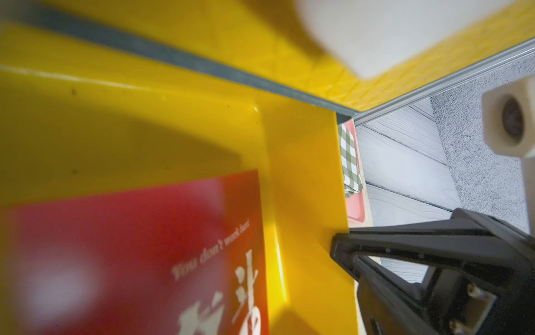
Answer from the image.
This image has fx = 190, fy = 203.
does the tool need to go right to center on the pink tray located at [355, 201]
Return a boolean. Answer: True
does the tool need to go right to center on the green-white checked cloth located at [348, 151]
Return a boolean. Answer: True
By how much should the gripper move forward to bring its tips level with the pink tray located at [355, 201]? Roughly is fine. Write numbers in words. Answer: Three hundred forty-two millimetres
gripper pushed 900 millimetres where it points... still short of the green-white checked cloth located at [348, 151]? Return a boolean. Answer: False
